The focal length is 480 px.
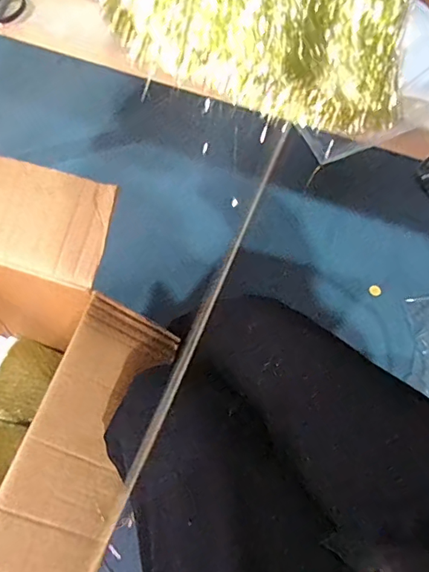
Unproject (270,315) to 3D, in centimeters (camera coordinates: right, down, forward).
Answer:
(7.3, 3.9, 62.9)

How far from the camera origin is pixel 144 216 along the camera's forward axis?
145.5 cm

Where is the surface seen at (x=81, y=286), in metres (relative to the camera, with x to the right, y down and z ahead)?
(-0.197, 0.001, 0.700)

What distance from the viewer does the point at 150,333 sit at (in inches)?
28.31

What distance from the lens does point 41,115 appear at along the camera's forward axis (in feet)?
4.626

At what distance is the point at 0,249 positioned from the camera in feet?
2.370

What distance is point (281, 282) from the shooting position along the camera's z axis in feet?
3.985

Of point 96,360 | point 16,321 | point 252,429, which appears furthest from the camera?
point 16,321

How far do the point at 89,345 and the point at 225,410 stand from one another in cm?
23.2

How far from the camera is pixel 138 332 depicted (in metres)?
0.706

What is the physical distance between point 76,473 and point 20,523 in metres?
0.085

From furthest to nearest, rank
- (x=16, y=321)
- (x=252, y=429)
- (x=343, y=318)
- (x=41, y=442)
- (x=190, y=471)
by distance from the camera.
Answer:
(x=343, y=318)
(x=16, y=321)
(x=41, y=442)
(x=252, y=429)
(x=190, y=471)

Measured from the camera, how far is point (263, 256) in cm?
123.0

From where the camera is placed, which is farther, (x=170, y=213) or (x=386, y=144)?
(x=170, y=213)

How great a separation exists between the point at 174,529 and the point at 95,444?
0.710 feet

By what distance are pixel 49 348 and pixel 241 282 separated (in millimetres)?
494

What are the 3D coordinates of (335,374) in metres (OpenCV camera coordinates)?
(0.149, 0.110, 0.594)

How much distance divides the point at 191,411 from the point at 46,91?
3.962 ft

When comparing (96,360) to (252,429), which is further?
(96,360)

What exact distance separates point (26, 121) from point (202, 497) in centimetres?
129.3

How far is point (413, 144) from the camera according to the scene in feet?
1.678

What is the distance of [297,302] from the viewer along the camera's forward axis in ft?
3.950

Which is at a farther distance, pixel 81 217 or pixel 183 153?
pixel 183 153
